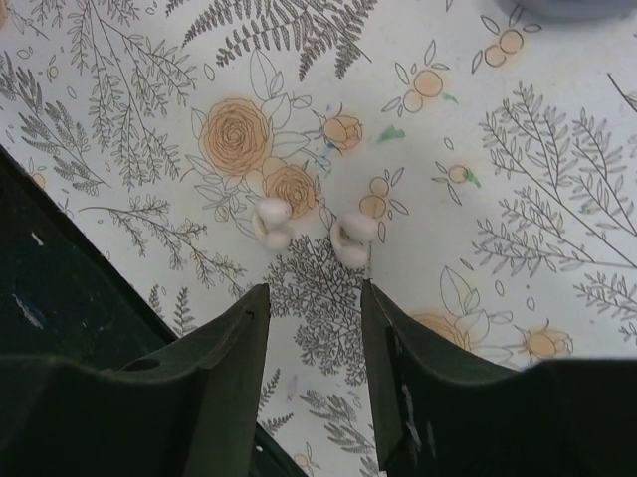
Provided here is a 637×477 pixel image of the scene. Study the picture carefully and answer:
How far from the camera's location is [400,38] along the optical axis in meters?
0.17

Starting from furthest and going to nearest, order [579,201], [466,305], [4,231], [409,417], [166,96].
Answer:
[4,231], [166,96], [466,305], [579,201], [409,417]

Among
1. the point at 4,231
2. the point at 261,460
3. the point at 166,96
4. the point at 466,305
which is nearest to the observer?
the point at 466,305

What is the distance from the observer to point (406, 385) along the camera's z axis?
0.245ft

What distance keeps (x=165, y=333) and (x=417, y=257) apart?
16.0 centimetres

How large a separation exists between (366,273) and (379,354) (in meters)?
0.09

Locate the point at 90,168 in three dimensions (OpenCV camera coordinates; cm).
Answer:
(-13.6, -4.4, 23.0)

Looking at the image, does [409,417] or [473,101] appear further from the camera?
[473,101]

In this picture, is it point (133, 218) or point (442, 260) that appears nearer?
point (442, 260)

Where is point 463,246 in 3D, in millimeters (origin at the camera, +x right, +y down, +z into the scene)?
(68, 2, 184)

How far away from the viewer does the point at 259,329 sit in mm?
124

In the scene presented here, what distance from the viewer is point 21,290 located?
0.871 feet

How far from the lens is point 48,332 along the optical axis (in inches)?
10.43

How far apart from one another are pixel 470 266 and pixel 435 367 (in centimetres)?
12.2

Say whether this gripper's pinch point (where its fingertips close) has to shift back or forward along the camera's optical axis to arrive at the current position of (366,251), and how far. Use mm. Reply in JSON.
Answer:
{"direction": "forward", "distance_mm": 47}

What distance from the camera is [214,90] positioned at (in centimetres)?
20.2

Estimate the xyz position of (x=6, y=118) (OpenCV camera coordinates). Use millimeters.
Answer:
(-194, -77, 240)

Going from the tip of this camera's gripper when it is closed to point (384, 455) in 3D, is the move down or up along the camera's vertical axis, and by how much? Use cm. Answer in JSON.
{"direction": "down", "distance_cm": 3.6}

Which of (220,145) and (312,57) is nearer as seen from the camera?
(312,57)

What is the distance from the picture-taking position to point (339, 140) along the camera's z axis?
0.623 ft

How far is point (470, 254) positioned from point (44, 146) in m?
0.25

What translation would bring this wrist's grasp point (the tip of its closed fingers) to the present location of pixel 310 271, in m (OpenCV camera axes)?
(-0.003, -0.004, 0.057)

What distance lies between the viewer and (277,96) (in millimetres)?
194

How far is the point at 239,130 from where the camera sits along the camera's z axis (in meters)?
0.20

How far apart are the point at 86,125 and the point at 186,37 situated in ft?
0.27

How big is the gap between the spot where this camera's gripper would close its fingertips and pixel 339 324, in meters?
0.06

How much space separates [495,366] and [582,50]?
15.0cm
